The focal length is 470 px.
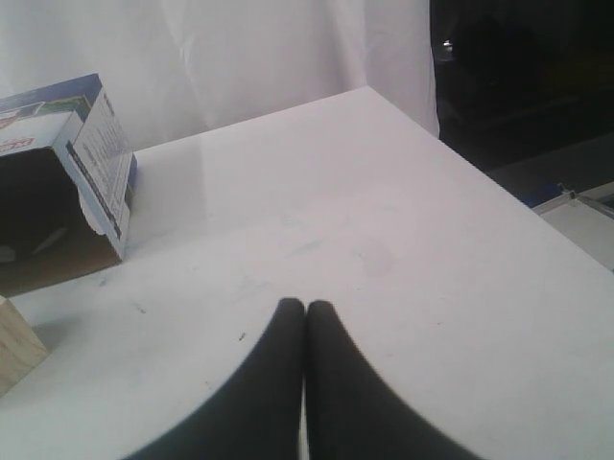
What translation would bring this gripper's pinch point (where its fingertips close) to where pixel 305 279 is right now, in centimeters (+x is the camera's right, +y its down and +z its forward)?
(0.0, 2.6, 27.9)

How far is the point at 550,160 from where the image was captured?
204.1cm

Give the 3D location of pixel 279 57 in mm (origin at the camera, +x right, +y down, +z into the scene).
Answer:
(-44, -257, 796)

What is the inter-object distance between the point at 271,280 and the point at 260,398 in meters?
0.335

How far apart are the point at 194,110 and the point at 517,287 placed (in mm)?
616

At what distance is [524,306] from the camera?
325mm

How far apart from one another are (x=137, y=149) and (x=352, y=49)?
40.6 cm

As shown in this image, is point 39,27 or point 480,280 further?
point 39,27

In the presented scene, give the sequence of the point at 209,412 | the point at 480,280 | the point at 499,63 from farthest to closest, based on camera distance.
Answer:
the point at 499,63 > the point at 480,280 > the point at 209,412

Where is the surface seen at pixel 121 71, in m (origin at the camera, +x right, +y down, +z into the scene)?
(-0.288, -0.218, 0.746)

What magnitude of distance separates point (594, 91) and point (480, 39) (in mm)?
633

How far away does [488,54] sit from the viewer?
1.968 meters

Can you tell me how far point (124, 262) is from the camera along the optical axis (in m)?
0.482

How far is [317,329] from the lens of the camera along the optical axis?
9.9 cm

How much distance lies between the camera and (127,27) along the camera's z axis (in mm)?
718

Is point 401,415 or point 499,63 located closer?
point 401,415

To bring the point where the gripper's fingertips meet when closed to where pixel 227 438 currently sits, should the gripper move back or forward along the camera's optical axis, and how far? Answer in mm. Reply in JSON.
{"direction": "back", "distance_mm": 58}

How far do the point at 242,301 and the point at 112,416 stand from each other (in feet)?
0.402

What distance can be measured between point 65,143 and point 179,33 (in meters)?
0.381

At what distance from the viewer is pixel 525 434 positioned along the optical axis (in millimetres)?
251

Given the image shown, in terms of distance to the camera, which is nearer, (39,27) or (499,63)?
(39,27)

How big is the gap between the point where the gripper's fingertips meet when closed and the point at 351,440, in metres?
0.058

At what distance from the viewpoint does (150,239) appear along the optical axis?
51.2 centimetres

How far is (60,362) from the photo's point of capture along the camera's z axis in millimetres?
375

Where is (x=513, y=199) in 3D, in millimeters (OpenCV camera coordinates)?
(189, -10, 434)

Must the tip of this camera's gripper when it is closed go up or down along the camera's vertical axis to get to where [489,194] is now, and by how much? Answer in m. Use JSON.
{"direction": "up", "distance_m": 0.048}

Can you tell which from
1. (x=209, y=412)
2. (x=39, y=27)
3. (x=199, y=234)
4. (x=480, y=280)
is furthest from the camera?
(x=39, y=27)
